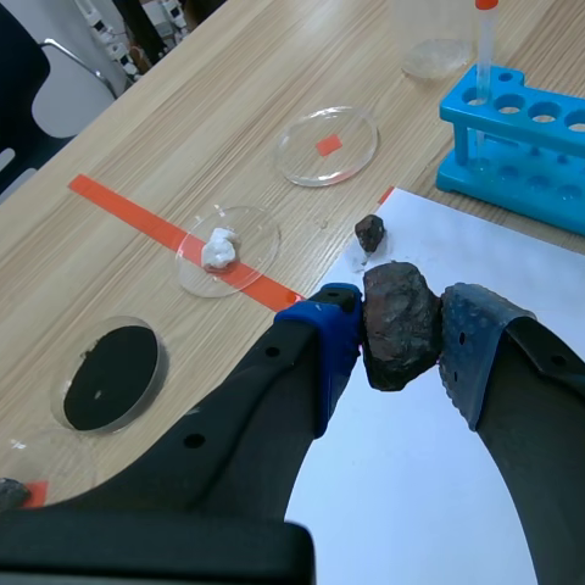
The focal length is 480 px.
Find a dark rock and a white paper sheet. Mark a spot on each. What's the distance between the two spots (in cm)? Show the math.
Dark rock: at (404, 316), depth: about 13.9 cm
White paper sheet: at (400, 496), depth: about 25.8 cm
Gap across the image: about 10.2 cm
Depth gap = 25.8 - 13.9 = 11.9 cm
Total distance = sqrt(gap across the image^2 + depth gap^2) = sqrt(10.2^2 + 11.9^2) = 15.7 cm
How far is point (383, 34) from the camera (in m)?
0.485
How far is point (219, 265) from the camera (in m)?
0.366
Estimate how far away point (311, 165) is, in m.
0.410
